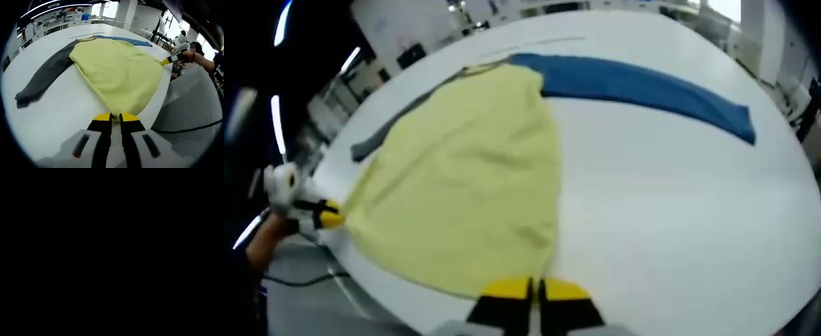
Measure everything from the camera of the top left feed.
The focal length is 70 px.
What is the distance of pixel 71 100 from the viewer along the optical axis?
136mm

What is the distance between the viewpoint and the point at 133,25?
158.03 inches

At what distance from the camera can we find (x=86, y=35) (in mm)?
413

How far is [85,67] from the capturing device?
0.20m

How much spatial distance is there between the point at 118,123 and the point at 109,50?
0.907 feet

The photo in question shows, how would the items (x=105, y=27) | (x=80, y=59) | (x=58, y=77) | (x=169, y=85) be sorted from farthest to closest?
(x=105, y=27)
(x=169, y=85)
(x=80, y=59)
(x=58, y=77)

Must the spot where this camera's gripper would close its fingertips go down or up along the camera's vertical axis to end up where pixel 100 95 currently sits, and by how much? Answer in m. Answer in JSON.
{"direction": "up", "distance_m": 0.022}

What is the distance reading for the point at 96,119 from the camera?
9.1 cm

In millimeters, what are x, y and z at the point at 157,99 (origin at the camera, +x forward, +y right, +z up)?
(181, 120, -47)

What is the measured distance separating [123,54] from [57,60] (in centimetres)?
26.3

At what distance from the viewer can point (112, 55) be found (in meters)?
0.27

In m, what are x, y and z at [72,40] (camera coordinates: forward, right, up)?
(0.337, -0.262, 0.254)

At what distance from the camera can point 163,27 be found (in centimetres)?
64.0

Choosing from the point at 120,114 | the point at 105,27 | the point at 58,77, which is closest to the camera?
the point at 120,114

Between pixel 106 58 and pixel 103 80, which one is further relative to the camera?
pixel 106 58

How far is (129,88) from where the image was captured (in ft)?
0.61

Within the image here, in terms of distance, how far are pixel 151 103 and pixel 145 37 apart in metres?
2.64

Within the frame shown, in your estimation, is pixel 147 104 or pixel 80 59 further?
pixel 80 59

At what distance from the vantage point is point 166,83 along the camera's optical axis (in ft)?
0.78

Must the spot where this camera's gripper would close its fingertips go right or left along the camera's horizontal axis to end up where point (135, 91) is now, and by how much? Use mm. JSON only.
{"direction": "right", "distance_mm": 55}

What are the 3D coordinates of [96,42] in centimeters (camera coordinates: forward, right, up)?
(33.2, -9.5, 20.7)

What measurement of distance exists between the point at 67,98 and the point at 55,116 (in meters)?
0.05

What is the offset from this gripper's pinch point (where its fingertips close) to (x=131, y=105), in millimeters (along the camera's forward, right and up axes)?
(30, 39, 1)

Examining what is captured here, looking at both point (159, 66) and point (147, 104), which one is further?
point (159, 66)

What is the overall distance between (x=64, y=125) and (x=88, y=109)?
0.06 m

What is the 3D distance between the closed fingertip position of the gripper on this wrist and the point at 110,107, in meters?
0.02

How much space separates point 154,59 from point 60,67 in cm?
42.7
